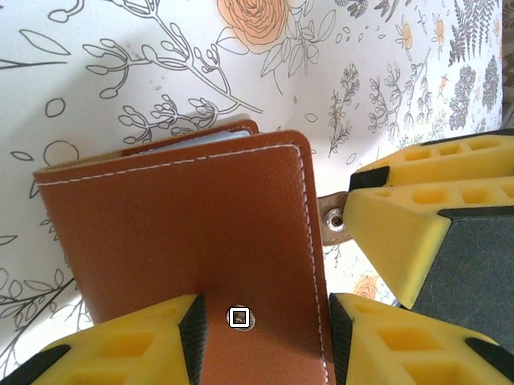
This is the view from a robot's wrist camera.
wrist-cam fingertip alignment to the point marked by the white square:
0.8 cm to the left, 0.0 cm down
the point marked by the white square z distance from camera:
9.1 cm
